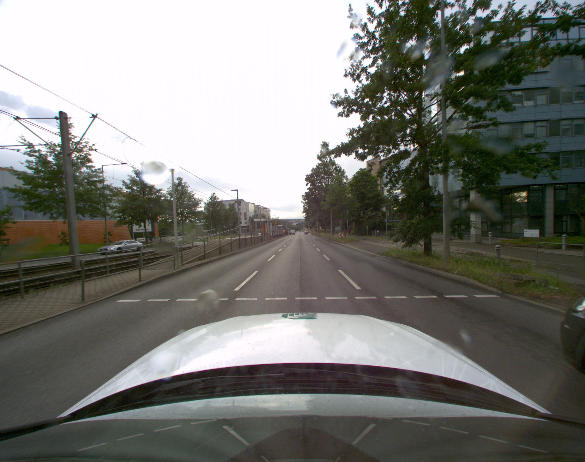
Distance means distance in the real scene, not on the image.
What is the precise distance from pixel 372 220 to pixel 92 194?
4086cm

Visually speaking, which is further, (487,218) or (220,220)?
(220,220)

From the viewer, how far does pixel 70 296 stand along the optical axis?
5495mm

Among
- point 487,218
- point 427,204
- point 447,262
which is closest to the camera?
point 447,262

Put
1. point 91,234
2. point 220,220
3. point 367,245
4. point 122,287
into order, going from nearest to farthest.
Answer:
point 122,287
point 367,245
point 91,234
point 220,220

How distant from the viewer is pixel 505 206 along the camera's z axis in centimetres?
2715

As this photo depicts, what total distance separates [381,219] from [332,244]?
2036cm

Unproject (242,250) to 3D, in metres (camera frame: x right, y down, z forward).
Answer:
(-4.48, 1.66, 18.07)

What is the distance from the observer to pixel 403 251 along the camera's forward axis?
467 inches

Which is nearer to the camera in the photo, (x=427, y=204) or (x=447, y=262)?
(x=447, y=262)

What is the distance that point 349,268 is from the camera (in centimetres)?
904

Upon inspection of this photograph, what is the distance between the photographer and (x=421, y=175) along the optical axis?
11578mm

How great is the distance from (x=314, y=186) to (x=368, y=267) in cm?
3129

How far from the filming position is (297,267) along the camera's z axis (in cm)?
947

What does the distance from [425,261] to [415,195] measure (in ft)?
10.4

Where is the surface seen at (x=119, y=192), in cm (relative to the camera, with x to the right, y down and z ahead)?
(-2247, -470, 2777)

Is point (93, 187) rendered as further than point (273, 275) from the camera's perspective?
Yes

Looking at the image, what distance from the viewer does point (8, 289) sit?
6337mm

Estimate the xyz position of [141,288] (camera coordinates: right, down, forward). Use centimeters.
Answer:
(-437, 165, 619)

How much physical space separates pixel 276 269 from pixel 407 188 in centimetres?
692

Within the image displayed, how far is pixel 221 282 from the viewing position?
6.93m

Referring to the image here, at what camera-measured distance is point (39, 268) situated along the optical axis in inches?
445

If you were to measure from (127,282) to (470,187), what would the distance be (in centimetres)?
1349
